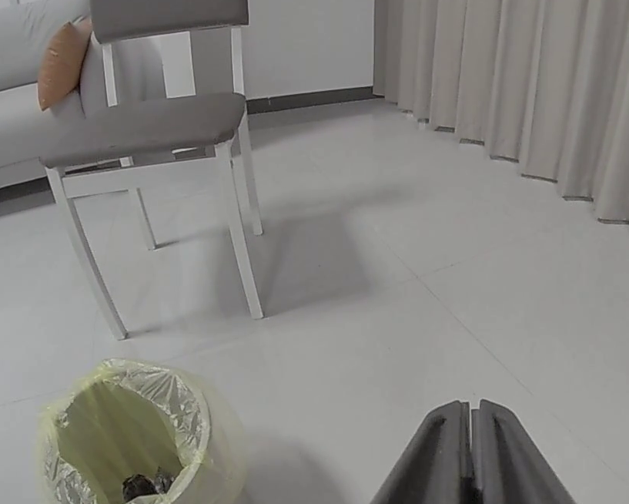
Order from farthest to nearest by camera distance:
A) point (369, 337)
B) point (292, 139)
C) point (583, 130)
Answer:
point (292, 139) > point (583, 130) > point (369, 337)

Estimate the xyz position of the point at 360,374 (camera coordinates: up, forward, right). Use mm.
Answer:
(-242, 787, 82)

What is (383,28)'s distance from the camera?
2212 mm

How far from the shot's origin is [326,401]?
2.457ft

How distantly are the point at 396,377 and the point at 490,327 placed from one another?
0.246m

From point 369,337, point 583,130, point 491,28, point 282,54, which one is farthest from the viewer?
point 282,54

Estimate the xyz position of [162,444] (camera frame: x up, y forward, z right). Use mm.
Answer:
(-269, 566, -229)

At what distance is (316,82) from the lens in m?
2.406

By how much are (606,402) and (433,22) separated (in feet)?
6.042

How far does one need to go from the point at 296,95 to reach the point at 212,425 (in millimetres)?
2263

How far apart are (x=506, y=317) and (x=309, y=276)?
0.507 metres

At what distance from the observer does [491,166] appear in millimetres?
1527

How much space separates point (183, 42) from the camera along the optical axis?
57.52 inches

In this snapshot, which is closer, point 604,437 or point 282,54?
point 604,437

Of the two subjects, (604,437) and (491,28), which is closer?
(604,437)

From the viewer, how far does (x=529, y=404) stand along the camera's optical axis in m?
0.648

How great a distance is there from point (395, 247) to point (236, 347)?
50.8 centimetres

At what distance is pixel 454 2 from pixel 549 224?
115.6cm

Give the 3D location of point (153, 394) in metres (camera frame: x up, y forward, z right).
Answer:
(-0.174, 0.504, -0.206)

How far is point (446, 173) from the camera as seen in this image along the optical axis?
1.505 m

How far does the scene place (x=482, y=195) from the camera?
1327mm

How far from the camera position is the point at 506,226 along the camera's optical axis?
3.763ft
